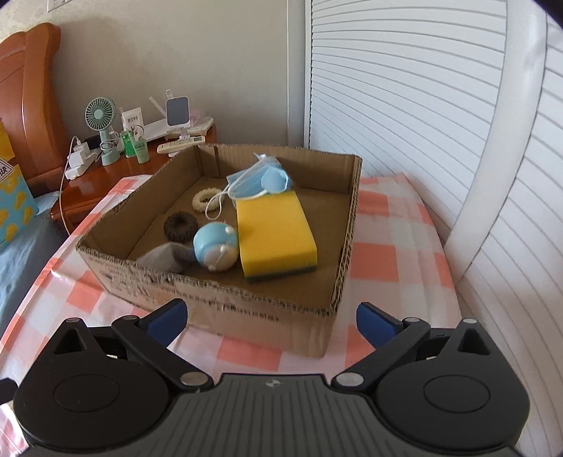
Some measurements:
[request] Please report the distance between the lens and the point at (354, 32). In mm, please. Return JSON.
[reply] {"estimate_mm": 465}
[request] Is it more than 120 millimeters from the camera to the point at (263, 304)? Return JSON.
[reply] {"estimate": true}
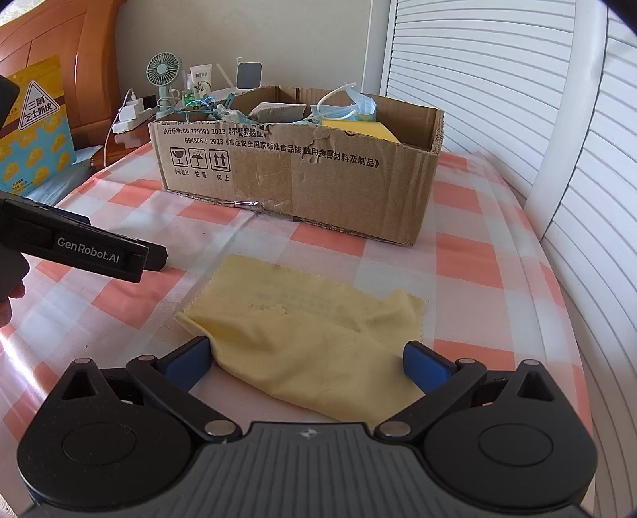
[request] Please report the distance between the lens and the point at (533, 203). In mm, please. Return JSON.
[reply] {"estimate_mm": 290}
[request] Is it more than 390 millimeters from the camera to the point at (342, 311)? Return JSON.
[reply] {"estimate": false}
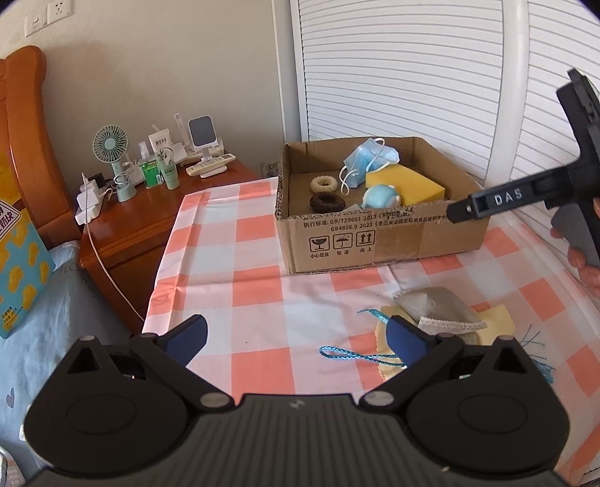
[request] Please report the distance between the lens and the point at (166, 365). In mm, please. Return JSON.
[reply] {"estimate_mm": 72}
[request] Is it more than 480 millimeters from the camera to the point at (195, 62)? Return JSON.
[reply] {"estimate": true}
